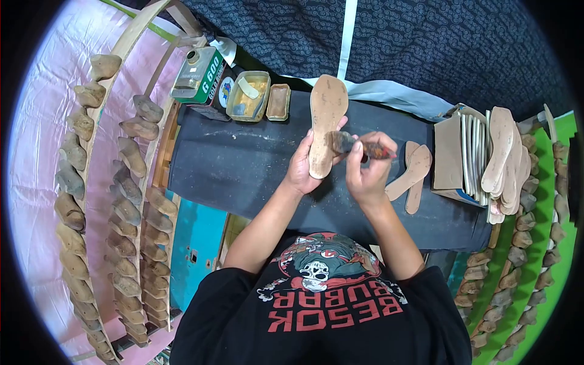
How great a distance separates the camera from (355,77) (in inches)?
23.46

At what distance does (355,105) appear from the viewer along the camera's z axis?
577 mm

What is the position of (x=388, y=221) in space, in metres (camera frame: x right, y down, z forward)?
(0.170, 0.075, 0.312)

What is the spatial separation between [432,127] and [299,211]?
1.899 ft

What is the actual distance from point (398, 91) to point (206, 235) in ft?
3.853

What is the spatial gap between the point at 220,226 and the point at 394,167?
2.676ft

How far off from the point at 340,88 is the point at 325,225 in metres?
0.386

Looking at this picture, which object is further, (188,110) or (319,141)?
(188,110)

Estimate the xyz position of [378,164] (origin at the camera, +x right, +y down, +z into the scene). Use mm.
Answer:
(119, -23, 254)

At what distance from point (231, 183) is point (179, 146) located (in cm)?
28.2

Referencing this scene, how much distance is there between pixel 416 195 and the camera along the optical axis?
21.03 inches

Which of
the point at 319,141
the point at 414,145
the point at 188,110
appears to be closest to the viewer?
the point at 319,141

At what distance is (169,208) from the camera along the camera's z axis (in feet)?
1.964

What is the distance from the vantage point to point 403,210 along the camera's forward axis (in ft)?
1.808

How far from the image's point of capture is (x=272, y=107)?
590mm

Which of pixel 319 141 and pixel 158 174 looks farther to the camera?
pixel 158 174

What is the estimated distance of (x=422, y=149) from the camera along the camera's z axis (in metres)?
0.531

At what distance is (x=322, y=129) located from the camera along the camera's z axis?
360 mm

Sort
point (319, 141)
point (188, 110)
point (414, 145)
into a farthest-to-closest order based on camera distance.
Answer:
point (188, 110) > point (414, 145) > point (319, 141)

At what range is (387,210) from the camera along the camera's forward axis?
1.022 feet

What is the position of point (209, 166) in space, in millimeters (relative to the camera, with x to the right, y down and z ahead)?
(-309, -50, 609)

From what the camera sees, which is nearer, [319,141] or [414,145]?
[319,141]

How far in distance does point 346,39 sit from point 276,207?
519 mm
